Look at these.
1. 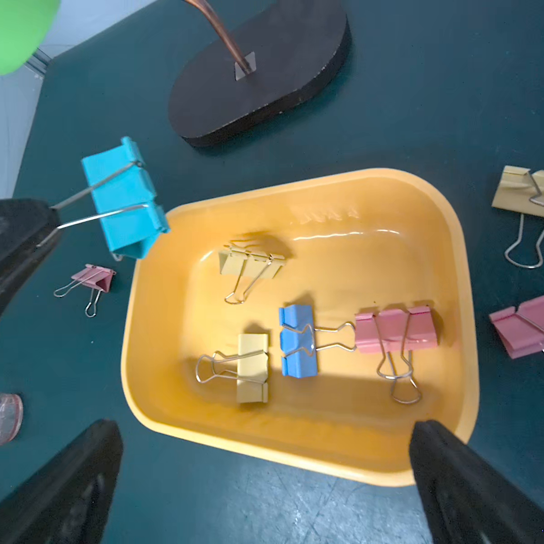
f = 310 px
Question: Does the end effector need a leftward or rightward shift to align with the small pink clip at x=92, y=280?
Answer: Going by the photo, left.

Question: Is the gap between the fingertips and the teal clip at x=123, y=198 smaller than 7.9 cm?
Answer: no

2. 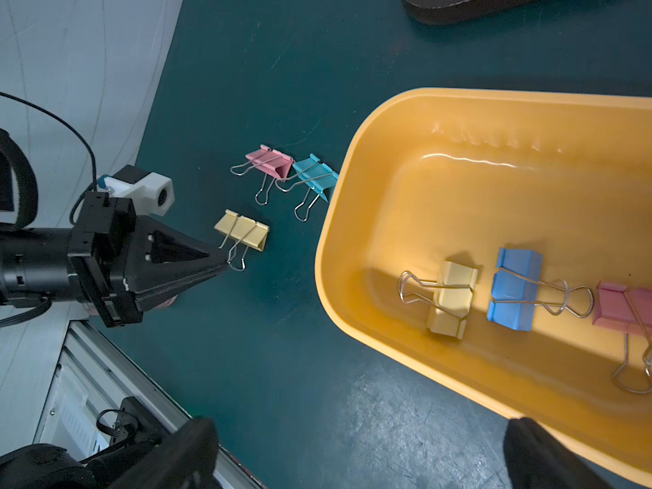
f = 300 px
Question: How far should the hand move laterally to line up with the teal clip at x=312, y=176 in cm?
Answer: Best guess: 4.4 cm left.

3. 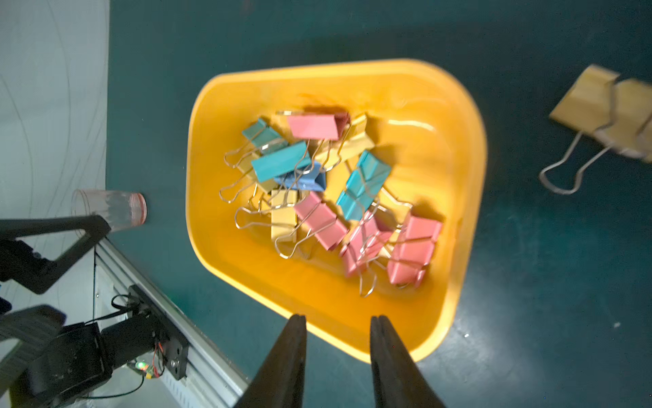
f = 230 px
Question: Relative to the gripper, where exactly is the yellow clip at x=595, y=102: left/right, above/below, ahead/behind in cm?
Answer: Roughly 14.6 cm right, 7.7 cm up and 7.4 cm forward.

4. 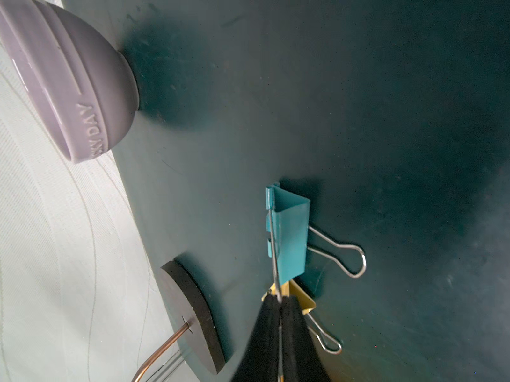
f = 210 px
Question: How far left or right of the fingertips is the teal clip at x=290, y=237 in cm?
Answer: Close to 0.8 cm right.

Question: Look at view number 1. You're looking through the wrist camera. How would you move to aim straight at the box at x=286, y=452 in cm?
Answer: Go 1.7 cm right and 8.5 cm down.

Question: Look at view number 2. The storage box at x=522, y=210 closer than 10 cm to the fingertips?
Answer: no

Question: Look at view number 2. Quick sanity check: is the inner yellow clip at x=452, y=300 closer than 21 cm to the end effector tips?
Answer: yes

